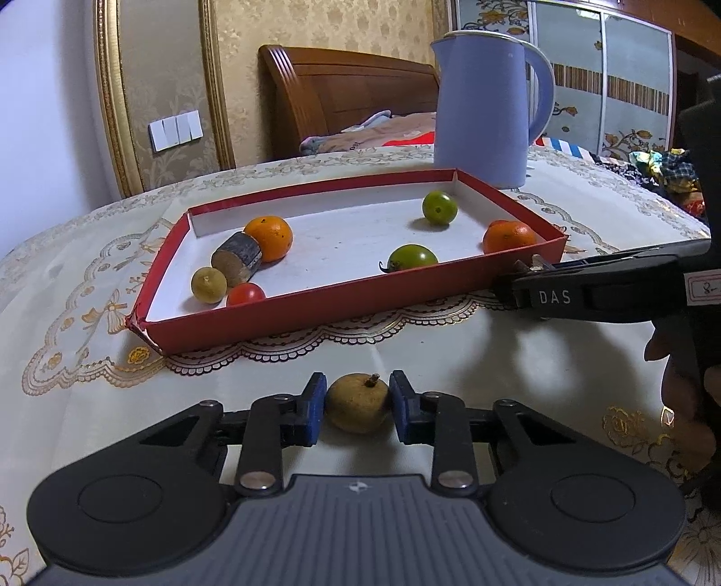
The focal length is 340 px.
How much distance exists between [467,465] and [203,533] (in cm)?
5.4

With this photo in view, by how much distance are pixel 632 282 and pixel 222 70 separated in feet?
4.021

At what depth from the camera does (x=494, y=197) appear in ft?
1.052

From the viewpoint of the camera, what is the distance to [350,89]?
4.398 feet

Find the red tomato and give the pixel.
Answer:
(246, 294)

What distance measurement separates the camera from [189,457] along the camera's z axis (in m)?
0.063

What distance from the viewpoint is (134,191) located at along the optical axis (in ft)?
2.416

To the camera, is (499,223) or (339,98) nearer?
(499,223)

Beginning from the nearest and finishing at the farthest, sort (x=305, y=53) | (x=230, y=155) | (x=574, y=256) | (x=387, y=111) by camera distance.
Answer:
1. (x=574, y=256)
2. (x=230, y=155)
3. (x=305, y=53)
4. (x=387, y=111)

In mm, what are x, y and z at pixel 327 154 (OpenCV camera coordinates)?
(-58, -283, 617)

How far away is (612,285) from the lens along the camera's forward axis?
10.1 cm

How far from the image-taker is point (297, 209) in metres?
0.350

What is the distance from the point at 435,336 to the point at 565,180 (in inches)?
18.79

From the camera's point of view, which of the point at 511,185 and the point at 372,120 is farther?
the point at 372,120

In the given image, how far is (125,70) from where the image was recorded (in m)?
0.576

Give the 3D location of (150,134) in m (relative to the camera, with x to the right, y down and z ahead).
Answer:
(-0.572, -0.459, 0.723)

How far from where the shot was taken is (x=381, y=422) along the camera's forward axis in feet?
0.453

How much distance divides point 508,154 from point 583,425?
39.7 cm
